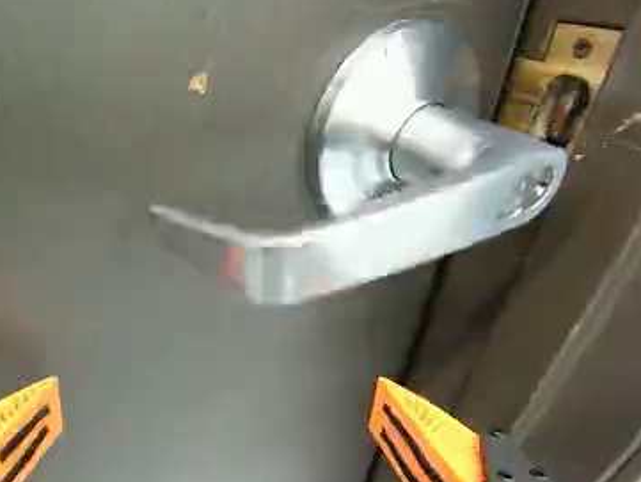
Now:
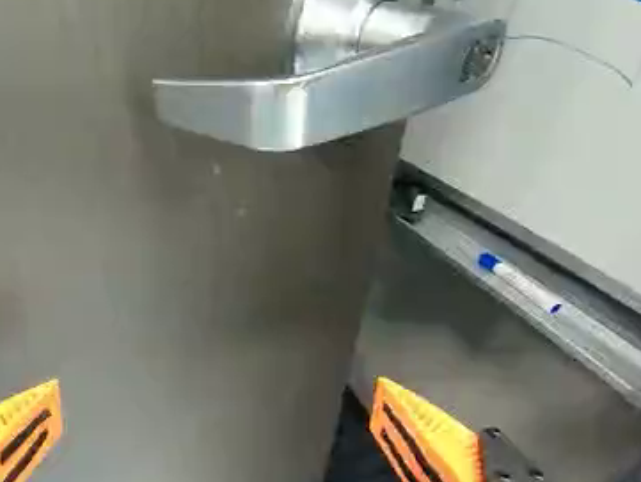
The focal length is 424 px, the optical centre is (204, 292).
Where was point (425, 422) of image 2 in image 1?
on the gripper
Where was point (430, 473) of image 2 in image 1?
on the gripper
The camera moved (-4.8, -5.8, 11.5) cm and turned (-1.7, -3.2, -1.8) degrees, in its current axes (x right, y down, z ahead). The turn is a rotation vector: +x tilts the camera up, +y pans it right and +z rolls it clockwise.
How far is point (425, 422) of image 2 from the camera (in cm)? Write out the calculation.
Match in image 1: it moves with the camera, so can't triangulate
Depth by eye ~ 14.5 cm
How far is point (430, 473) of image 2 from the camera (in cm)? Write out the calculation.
Match in image 1: it moves with the camera, so can't triangulate
Depth by eye ~ 13.7 cm
